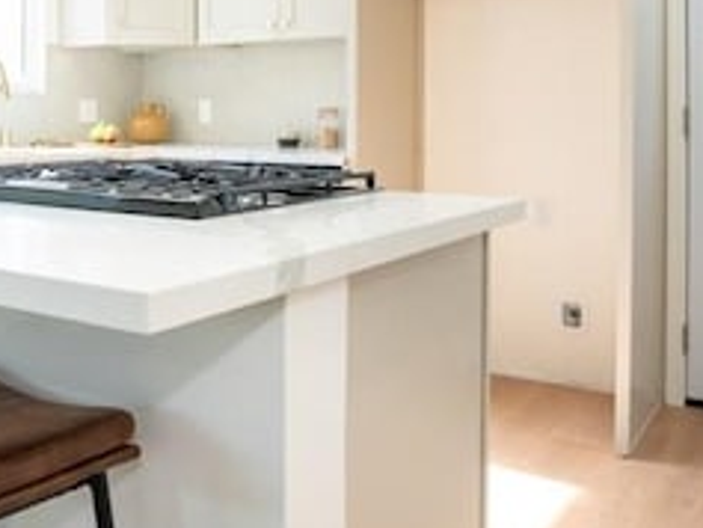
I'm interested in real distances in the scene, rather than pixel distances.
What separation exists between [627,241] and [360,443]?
6.69 feet

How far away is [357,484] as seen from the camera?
55.4 inches

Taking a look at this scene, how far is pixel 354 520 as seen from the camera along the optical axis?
1400 mm

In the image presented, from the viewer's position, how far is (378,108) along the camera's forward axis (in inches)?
145

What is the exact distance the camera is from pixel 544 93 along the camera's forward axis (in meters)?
3.85

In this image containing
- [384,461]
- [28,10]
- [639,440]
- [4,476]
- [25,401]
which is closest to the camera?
[4,476]

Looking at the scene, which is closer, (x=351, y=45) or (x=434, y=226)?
(x=434, y=226)

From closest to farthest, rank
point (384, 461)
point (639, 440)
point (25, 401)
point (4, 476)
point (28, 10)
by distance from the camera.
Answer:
point (4, 476) < point (25, 401) < point (384, 461) < point (639, 440) < point (28, 10)

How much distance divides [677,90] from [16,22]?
2.90 m

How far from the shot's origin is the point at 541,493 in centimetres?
290

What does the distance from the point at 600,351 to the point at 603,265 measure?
351mm

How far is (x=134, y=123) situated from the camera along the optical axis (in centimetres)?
446

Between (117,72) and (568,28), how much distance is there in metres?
2.23

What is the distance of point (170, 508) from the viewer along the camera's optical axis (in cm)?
131

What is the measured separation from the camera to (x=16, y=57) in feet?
13.3

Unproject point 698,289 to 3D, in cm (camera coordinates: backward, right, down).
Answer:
(-367, 127, 7)

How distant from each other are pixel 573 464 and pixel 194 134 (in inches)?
95.7

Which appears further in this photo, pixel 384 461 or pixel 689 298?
pixel 689 298

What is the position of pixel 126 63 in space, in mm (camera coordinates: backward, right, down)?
(-4565, -1198, -1059)

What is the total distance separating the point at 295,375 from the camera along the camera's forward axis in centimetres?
118

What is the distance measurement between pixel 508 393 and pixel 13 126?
96.8 inches

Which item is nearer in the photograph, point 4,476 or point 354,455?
point 4,476

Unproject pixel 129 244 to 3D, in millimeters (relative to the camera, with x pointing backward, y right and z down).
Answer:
(-1127, -286, -26)
